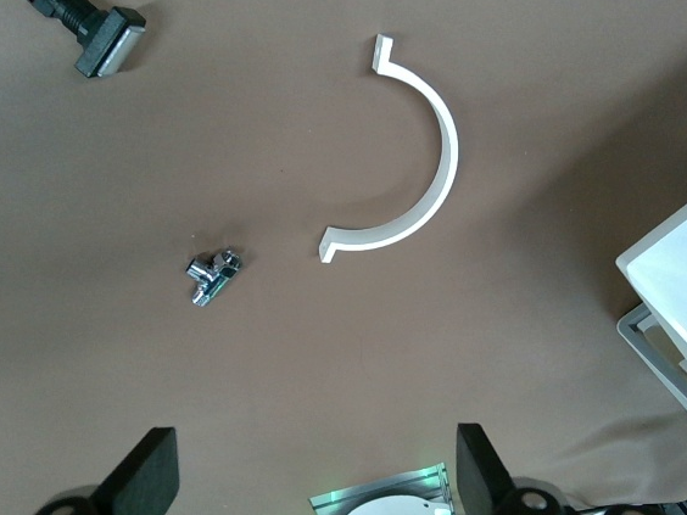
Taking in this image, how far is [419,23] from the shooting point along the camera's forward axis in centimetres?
35.1

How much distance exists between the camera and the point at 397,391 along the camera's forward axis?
55.1 cm

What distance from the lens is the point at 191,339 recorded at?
18.59 inches

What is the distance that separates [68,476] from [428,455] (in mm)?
438

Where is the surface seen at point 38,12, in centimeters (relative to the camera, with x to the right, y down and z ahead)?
(-20.5, -16.4, 31.7)

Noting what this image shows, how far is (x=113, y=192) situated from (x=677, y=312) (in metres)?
0.438

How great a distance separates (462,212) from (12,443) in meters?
0.532

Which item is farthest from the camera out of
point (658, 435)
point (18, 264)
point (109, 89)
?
point (658, 435)

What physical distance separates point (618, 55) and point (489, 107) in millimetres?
113

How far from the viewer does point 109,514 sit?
0.112m

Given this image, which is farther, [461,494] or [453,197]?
[453,197]

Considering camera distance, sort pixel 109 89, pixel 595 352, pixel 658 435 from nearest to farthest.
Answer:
pixel 109 89, pixel 595 352, pixel 658 435

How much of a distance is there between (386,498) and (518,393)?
0.784ft

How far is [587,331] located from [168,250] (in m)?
0.466

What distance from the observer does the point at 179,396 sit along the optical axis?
1.670ft

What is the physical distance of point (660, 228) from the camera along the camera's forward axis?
0.308 m

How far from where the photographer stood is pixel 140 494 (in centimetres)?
12.5

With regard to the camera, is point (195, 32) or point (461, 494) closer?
point (461, 494)

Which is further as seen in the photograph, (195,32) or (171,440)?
(195,32)

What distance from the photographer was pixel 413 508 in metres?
0.654

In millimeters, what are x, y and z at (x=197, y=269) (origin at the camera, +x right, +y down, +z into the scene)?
(-129, 11, 419)

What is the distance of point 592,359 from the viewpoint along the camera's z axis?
56.9 centimetres

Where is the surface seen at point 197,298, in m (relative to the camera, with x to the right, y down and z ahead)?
(-0.133, 0.038, 0.435)
